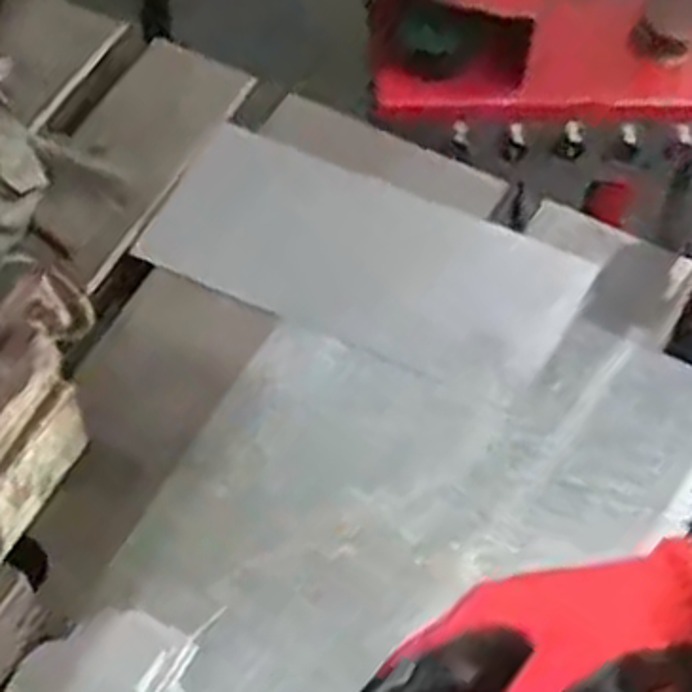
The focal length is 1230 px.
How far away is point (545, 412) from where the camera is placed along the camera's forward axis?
705 mm

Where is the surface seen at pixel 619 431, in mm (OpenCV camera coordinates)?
(157, 49, 713)

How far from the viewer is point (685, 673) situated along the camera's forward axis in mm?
442

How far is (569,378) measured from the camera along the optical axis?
2.364 ft

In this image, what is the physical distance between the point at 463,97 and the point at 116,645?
779 millimetres

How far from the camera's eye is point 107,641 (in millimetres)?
600

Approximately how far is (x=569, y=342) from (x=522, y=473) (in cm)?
9.2

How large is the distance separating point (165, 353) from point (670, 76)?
72.8 cm

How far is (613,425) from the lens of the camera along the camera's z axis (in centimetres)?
71.3

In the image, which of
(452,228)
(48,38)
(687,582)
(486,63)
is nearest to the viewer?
(687,582)

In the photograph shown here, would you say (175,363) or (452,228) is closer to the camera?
(175,363)

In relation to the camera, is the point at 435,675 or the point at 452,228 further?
the point at 452,228

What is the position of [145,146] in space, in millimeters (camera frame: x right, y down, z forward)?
(-127, -124, 801)

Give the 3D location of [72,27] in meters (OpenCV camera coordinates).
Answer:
(-0.194, -0.223, 0.912)

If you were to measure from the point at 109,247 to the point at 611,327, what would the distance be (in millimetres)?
306

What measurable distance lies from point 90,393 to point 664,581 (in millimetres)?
347

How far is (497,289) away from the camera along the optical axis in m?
0.760

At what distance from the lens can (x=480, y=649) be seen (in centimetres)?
45.8

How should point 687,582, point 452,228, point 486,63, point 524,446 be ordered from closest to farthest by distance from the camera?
point 687,582 < point 524,446 < point 452,228 < point 486,63

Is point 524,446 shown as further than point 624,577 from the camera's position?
Yes

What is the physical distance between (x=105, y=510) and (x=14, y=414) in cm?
16.4

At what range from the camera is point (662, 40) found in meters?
1.214

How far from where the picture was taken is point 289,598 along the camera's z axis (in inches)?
25.15
